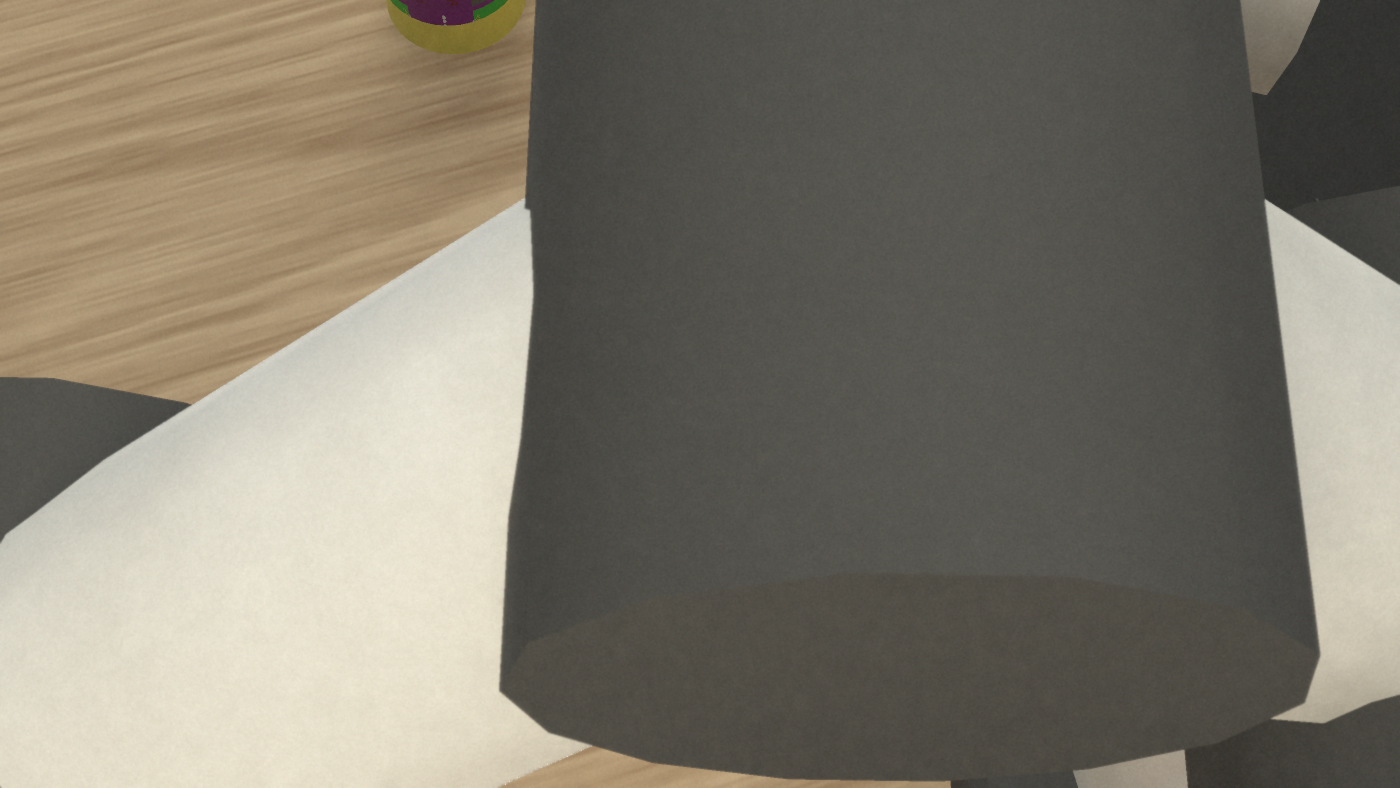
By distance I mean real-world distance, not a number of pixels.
Q1. Give an estimate of the distance between pixel (x=986, y=252) and pixel (x=1396, y=171).
A1. About 0.415 m.

Q2. How far is pixel (x=1057, y=782) from me, looking through this camera?
A2. 0.451 m, roughly.

Q3. Depth to pixel (x=418, y=33), please.
A3. Estimated at 0.566 m.

Q4. i need the depth for pixel (x=279, y=379)
A4. Close to 0.248 m.

Q5. So how far away from us is pixel (x=1396, y=171) in this picture?
A5. The camera is 0.558 m from pixel (x=1396, y=171).

Q6. I'd like to know the distance between pixel (x=411, y=11) and pixel (x=279, y=379).
A6. Roughly 0.328 m.

